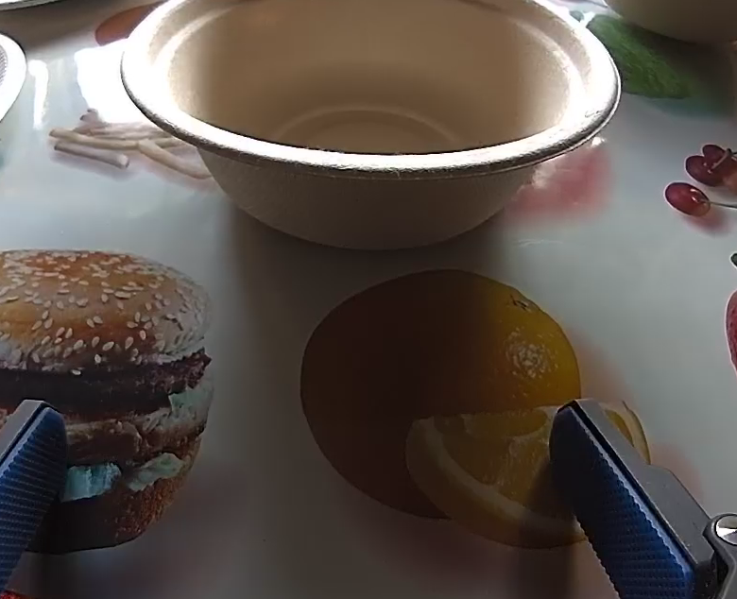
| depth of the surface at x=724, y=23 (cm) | 22.5 |
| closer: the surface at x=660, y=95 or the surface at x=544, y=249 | surface at x=544, y=249 |
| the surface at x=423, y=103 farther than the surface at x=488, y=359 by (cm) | 5.6 |
